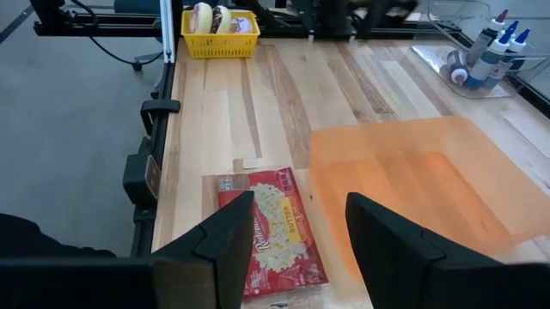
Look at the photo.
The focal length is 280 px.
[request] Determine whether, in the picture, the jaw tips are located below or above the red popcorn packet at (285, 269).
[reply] above
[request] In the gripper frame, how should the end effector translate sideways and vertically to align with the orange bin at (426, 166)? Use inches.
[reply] 9.0 inches to the right / 4.4 inches down
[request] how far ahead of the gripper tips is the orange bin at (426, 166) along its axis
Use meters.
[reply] 0.307 meters
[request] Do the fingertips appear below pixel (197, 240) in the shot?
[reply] no
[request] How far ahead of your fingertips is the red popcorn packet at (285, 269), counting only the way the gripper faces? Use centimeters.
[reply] 13.7 centimeters
